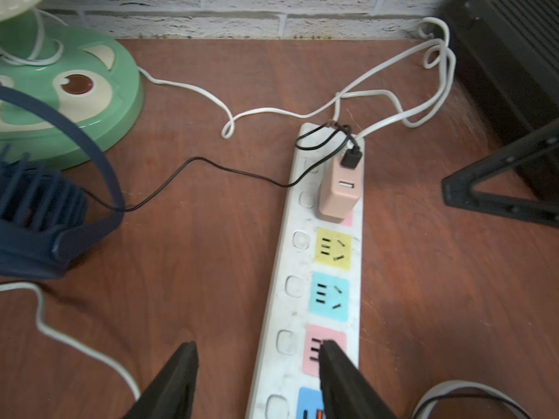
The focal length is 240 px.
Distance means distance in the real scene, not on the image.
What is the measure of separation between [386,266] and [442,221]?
0.319ft

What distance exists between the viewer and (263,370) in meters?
0.174

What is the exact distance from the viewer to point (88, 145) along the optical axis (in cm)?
18.0

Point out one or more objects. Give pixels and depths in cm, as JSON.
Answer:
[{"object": "matt navy ribbed fan", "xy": [2, 218], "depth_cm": 12.4}, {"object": "table", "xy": [205, 275], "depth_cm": 21.9}, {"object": "power strip", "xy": [296, 261], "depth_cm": 21.1}, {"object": "satin pink plastic adapter", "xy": [338, 195], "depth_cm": 19.6}]

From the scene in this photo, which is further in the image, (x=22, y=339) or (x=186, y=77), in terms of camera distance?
(x=186, y=77)

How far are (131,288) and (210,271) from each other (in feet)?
0.233

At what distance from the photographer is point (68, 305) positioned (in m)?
0.188

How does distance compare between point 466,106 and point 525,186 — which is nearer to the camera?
point 525,186

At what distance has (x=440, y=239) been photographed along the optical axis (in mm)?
281

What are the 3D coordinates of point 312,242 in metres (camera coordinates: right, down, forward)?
(0.029, 0.029, 0.221)

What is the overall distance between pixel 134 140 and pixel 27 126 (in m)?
0.096

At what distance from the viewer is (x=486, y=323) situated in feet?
0.820

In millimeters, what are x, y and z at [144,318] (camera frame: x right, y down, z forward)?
(-119, 89, 195)

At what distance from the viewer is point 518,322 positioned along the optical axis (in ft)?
0.843

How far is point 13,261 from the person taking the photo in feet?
0.424

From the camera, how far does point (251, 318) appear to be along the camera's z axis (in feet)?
0.694

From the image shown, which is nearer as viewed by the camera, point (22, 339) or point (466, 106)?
point (22, 339)

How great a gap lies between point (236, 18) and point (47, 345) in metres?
0.467
